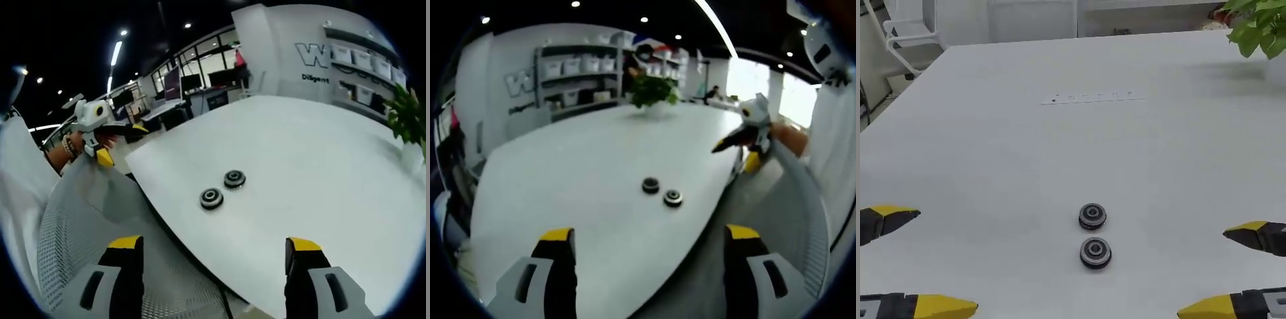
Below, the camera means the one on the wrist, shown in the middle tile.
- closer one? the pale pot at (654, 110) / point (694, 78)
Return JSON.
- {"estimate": "pale pot at (654, 110)"}
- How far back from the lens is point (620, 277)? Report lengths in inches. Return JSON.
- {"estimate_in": 6.5}
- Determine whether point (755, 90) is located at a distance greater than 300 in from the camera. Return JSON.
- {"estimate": false}
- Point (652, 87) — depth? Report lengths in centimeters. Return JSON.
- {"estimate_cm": 79.8}
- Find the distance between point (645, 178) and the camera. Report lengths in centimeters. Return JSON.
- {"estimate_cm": 38.1}
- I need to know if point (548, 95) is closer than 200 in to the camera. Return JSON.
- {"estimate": true}
